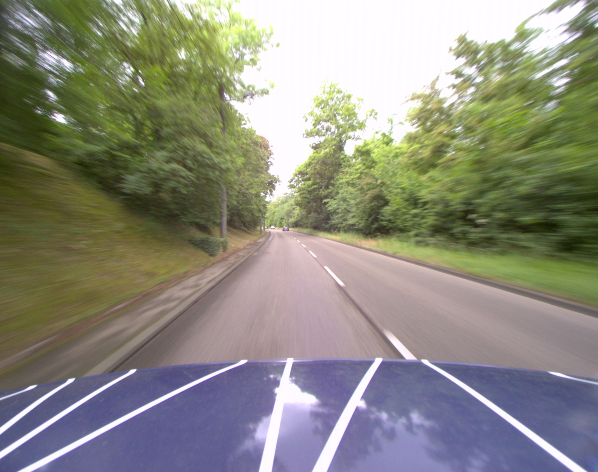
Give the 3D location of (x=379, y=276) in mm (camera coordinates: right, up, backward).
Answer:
(2547, -1273, -8469)

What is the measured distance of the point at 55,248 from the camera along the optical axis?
5.51 m

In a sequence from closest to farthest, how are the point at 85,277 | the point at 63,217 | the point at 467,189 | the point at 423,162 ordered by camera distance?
the point at 85,277, the point at 63,217, the point at 467,189, the point at 423,162

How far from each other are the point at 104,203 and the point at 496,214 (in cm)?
1367

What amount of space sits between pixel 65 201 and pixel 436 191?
12550mm

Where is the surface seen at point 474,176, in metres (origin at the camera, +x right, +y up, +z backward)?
(6.91, 2.38, -10.58)

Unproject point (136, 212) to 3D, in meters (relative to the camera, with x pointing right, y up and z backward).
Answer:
(-6.99, 1.01, -10.94)

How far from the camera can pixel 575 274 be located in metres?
5.95

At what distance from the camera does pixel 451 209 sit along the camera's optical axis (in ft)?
34.3

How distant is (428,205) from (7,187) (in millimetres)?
15143

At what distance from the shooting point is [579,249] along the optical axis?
21.4ft

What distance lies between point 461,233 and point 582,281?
4.14 m

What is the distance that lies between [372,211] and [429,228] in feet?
21.6

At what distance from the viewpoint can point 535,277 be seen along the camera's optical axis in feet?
20.3

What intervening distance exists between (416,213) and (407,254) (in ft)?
9.58

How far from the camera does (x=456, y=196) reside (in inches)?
362

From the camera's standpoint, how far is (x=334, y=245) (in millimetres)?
21434

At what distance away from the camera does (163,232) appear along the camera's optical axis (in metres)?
10.8

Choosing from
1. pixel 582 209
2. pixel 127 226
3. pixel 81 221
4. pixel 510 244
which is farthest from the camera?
pixel 127 226

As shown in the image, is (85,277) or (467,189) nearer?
(85,277)

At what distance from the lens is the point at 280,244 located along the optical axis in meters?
22.8

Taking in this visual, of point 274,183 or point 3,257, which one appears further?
point 274,183
